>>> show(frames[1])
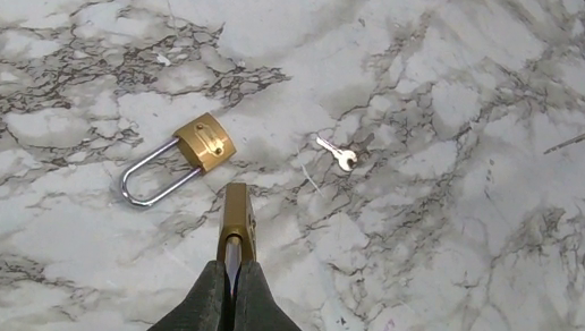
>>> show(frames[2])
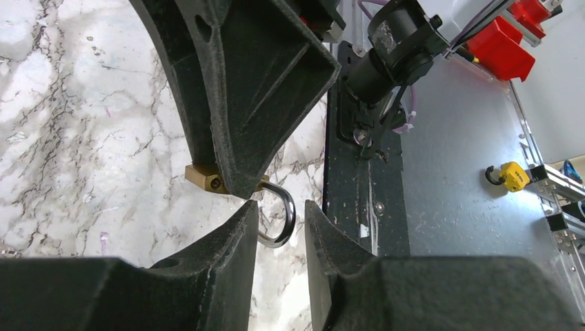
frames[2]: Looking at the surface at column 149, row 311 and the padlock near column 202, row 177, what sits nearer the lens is the surface at column 149, row 311.
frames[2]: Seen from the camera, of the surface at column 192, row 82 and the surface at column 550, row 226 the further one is the surface at column 550, row 226.
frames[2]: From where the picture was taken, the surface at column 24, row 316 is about 3 centimeters away.
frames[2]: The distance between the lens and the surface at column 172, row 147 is 28 centimeters.
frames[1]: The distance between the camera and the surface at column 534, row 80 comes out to 54 centimeters.
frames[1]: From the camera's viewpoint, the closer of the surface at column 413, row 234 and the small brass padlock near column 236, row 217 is the small brass padlock near column 236, row 217.
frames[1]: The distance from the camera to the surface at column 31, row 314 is 21 centimeters.
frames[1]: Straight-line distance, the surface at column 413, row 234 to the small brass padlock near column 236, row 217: 24 centimeters.
